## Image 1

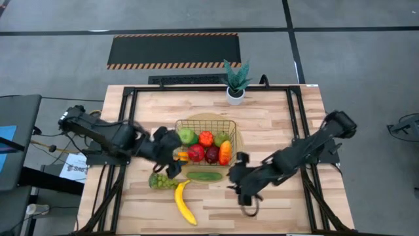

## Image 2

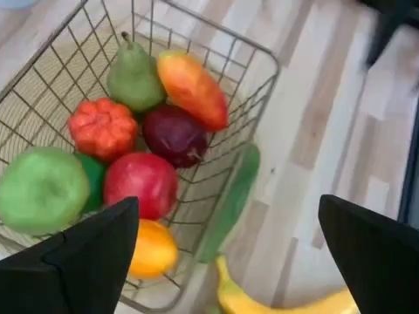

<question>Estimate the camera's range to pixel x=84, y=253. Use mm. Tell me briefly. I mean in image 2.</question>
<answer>Somewhere near 66 millimetres.</answer>
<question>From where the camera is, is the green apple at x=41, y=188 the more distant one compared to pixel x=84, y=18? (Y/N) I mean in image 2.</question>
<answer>N.</answer>
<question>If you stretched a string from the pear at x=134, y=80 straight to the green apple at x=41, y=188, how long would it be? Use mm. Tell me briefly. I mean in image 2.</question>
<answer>167 millimetres</answer>
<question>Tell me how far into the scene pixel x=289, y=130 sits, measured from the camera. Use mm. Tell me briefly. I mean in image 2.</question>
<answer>Pixel x=289, y=130 sits about 433 millimetres away.</answer>
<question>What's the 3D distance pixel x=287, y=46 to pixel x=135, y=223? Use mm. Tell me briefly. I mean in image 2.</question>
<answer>Roughly 465 millimetres.</answer>
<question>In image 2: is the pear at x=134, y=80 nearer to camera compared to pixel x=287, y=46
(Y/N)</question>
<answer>Y.</answer>
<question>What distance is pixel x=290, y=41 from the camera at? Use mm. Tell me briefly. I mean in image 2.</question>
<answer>Estimated at 488 millimetres.</answer>
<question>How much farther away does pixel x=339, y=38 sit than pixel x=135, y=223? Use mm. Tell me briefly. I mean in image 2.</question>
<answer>Something like 408 millimetres.</answer>
